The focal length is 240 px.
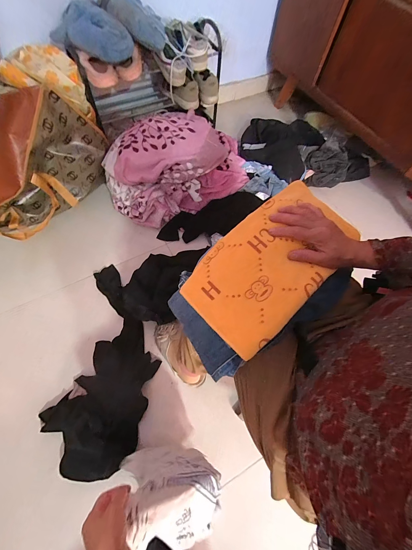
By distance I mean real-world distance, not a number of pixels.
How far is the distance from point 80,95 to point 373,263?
3.762ft

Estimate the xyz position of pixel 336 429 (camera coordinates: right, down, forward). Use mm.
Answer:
(140, 167, 263)

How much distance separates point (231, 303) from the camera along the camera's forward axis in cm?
41.5

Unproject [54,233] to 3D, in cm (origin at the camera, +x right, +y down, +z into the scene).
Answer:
(-63.2, -17.2, 101.5)

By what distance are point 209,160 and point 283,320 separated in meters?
0.759

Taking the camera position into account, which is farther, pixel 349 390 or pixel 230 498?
pixel 230 498

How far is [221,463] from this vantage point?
27.82 inches

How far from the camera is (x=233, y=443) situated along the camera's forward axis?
0.747 m

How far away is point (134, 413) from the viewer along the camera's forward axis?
2.310ft

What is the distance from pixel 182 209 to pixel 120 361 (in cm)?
62.6

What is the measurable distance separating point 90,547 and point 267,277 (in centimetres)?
47.2

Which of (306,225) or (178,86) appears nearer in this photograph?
(306,225)

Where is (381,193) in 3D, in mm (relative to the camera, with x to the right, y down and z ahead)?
(877, -410, 1222)

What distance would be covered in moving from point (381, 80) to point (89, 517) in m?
1.408

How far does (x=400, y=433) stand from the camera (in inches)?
7.60

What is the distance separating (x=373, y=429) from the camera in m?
0.221

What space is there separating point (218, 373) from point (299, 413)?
5.83 inches

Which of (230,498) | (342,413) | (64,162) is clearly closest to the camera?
(342,413)

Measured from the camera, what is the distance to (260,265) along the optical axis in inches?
16.79

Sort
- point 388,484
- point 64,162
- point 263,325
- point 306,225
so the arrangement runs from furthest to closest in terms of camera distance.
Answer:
point 64,162
point 306,225
point 263,325
point 388,484

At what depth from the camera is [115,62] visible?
887 mm

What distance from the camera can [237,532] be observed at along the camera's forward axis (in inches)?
26.68

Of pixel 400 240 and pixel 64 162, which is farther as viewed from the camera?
pixel 64 162
